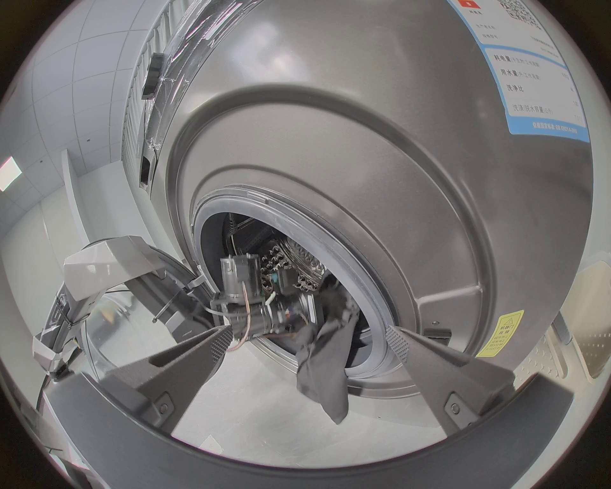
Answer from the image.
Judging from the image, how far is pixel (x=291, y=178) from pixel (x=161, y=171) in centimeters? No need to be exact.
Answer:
~22 cm.
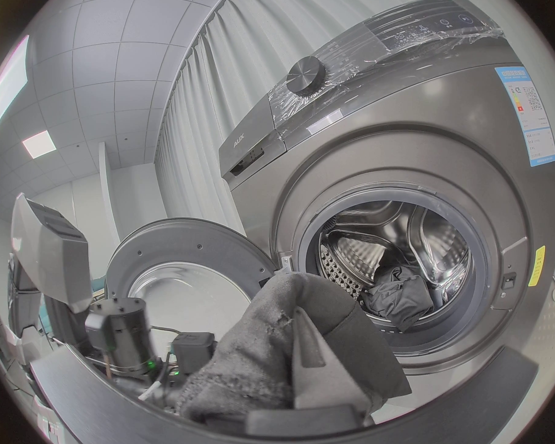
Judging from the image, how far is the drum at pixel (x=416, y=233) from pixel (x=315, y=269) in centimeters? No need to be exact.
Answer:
~31 cm.
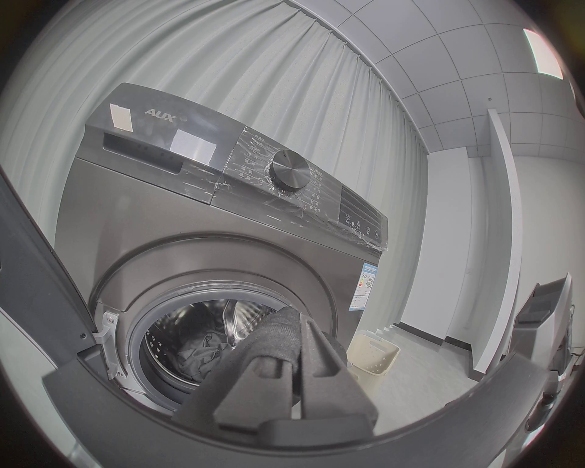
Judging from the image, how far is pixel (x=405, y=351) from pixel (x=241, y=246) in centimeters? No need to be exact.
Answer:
~191 cm.
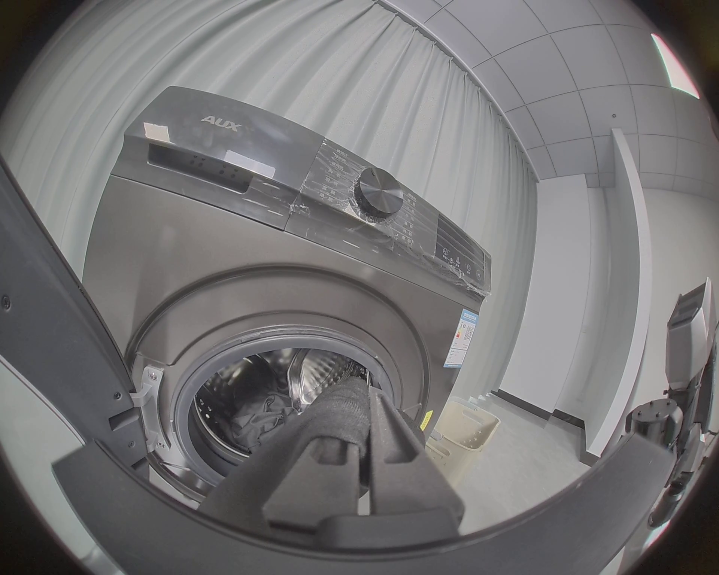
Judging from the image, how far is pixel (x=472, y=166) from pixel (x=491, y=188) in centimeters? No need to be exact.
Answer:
~30 cm.
